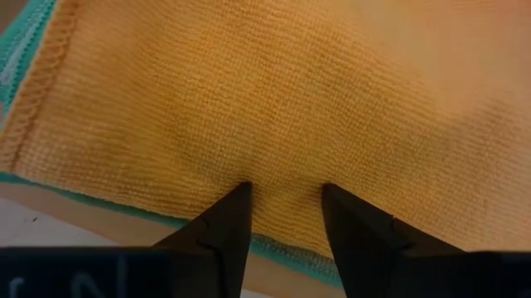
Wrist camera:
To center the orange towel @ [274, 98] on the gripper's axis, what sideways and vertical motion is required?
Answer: 0.8 cm to the left; 3.9 cm up
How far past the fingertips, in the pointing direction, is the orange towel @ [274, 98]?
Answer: 0.9 cm
